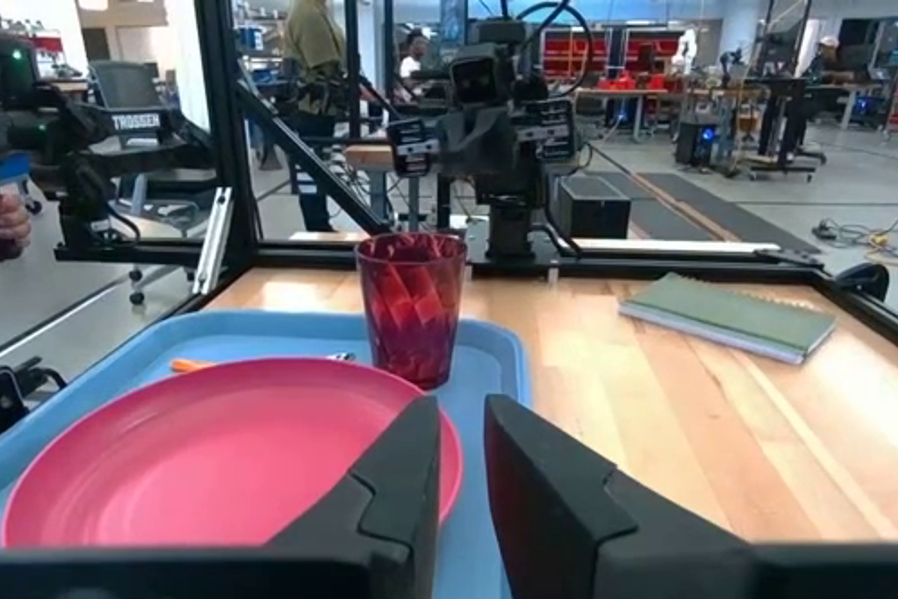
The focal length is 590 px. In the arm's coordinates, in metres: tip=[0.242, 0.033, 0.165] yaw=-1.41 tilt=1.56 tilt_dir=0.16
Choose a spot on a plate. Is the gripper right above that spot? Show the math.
Plate: pixel (202, 477)
Spot straight below the gripper: below the image
Gap right in the image ≈ -0.147 m
Gap up in the image ≈ 0.216 m
Image right, in the arm's axes = (cos(yaw), sin(yaw)) = (cos(-1.41), sin(-1.41)) = (0.160, -0.987)
Image up, in the arm's axes = (-sin(yaw), cos(yaw)) = (0.987, 0.160)
Move = gap right × image right + gap up × image up = -0.147 × (0.160, -0.987) + 0.216 × (0.987, 0.160) = (0.190, 0.180) m
New position = tip + move = (0.242, 0.033) + (0.190, 0.180) = (0.432, 0.213) m
Length of the move = √(0.190² + 0.180²) = 0.262 m
Lined up (within 0.02 m)? 0.262 ≥ 0.02, so no
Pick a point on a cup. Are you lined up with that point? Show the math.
Cup: pixel (413, 308)
Spot straight below the gripper: below the image
Gap right in the image ≈ -0.012 m
Gap up in the image ≈ 0.333 m
Image right, in the arm's axes = (cos(yaw), sin(yaw)) = (cos(-1.41), sin(-1.41)) = (0.160, -0.987)
Image up, in the arm's axes = (-sin(yaw), cos(yaw)) = (0.987, 0.160)
Move = gap right × image right + gap up × image up = -0.012 × (0.160, -0.987) + 0.333 × (0.987, 0.160) = (0.327, 0.065) m
New position = tip + move = (0.242, 0.033) + (0.327, 0.065) = (0.569, 0.098) m
Length of the move = √(0.327² + 0.065²) = 0.333 m
Lined up (within 0.02 m)? 0.333 ≥ 0.02, so no
